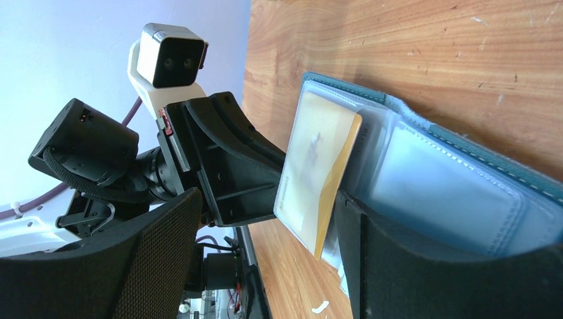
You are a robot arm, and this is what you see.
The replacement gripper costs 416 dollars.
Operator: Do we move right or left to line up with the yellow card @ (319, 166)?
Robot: Right.
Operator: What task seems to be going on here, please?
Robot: Handling a card at a blue wallet-like item
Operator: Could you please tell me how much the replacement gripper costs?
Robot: 416 dollars
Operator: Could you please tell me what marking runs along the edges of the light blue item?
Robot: A line of stitching runs along its edges.
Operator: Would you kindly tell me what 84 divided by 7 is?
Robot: 12
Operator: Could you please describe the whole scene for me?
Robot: A robot arm with a black gripper and a small camera-like module reaches over a wooden surface. It is at a light blue, stitched item that looks like a wallet or pouch, with a pale tan, card-like piece against it. Dark gripper fingers also show along the bottom edge, and a pale background is visible at the left.
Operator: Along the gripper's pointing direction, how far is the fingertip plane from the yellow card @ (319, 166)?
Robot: 1.3 cm.
